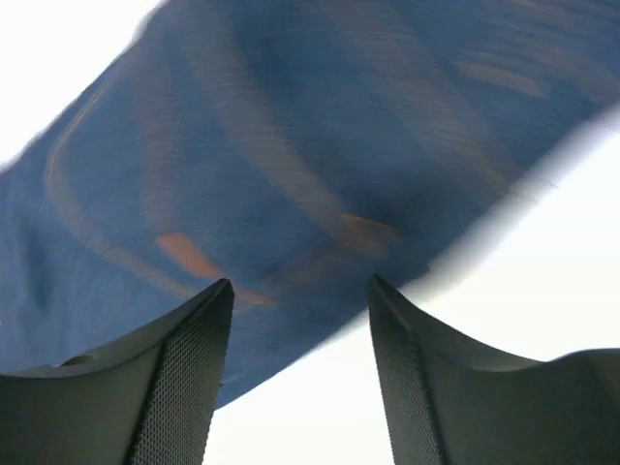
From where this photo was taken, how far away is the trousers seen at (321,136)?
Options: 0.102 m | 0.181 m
0.181 m
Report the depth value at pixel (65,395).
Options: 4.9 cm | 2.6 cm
4.9 cm
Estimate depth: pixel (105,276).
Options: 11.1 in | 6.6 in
11.1 in
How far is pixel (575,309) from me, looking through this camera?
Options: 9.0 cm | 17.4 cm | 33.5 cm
17.4 cm
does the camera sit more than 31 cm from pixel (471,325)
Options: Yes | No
No
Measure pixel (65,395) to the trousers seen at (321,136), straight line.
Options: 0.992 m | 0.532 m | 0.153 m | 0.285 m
0.153 m
